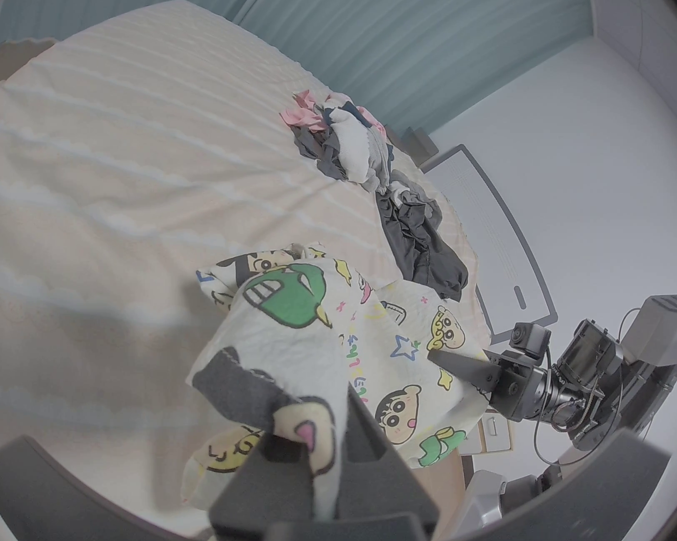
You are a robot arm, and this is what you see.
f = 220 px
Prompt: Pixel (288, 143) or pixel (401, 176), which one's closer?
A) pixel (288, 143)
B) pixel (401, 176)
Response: A

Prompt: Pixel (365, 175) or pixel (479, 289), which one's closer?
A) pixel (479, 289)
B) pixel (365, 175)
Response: B

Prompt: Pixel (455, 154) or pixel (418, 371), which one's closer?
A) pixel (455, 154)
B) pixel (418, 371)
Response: B

